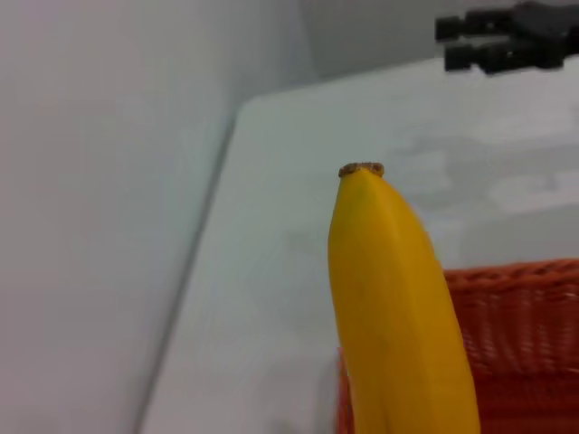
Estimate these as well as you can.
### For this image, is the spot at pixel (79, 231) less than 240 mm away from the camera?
no

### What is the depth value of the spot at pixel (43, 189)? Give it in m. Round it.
0.43 m

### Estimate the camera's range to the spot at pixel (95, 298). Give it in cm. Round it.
48 cm

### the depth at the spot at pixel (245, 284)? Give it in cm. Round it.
59 cm

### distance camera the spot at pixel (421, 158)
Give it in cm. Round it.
64 cm

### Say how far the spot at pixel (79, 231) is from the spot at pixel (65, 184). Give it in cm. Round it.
4 cm

